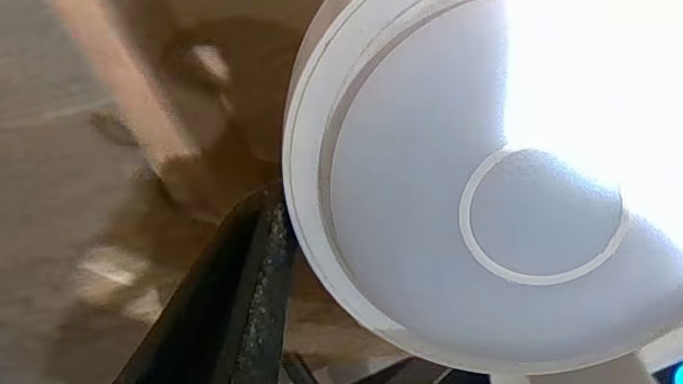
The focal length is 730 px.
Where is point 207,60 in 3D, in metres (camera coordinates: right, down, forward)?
(-0.051, -0.052, 0.306)

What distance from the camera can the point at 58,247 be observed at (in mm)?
905

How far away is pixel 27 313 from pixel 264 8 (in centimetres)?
76.1

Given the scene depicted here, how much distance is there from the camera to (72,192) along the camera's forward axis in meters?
0.879

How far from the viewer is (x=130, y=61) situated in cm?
24.1

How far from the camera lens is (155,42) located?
0.266 meters

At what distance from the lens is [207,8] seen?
0.299 metres

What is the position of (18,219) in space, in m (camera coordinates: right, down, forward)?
(-0.357, 0.033, 0.894)

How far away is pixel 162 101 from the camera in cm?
24.9

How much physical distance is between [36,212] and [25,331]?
0.538 feet

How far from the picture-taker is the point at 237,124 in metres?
0.315

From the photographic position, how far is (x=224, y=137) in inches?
11.48
